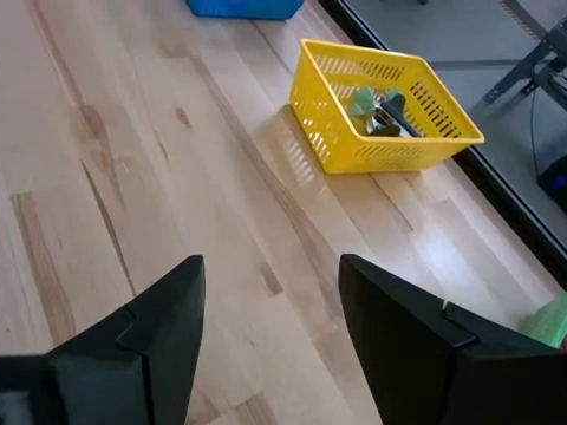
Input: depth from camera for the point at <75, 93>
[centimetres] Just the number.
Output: 25.8
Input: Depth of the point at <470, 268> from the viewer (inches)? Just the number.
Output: 13.4
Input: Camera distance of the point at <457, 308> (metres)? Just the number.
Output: 0.077
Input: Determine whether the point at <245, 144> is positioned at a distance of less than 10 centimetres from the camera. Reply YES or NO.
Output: NO
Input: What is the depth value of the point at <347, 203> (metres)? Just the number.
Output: 0.319
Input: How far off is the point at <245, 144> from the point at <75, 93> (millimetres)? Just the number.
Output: 130
